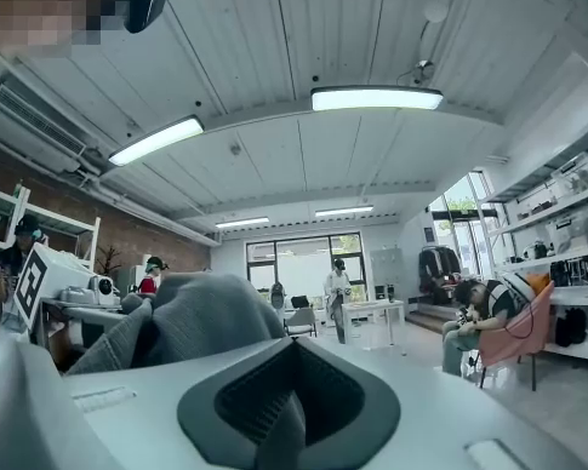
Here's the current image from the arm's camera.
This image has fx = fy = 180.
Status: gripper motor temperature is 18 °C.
1. Estimate how far from the lens the spot at (149, 138) is. Roughly is fine.
1.4 meters
2. How far off is the dark brick wall at (158, 239) from whoever took this picture? Roughly is fine.
3.4 meters
3. what is distance of the spot at (414, 336) to the camera
Roughly is fine.
2.5 meters
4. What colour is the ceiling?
The ceiling is white.
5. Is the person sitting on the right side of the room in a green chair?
No, the chair on the right is a pinkish-red colour, not green.
6. Tell me the distance from the camera to the spot at (437, 138). Roughly is fine.
2.0 meters
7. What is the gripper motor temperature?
The gripper motor temperature is 18 °C.
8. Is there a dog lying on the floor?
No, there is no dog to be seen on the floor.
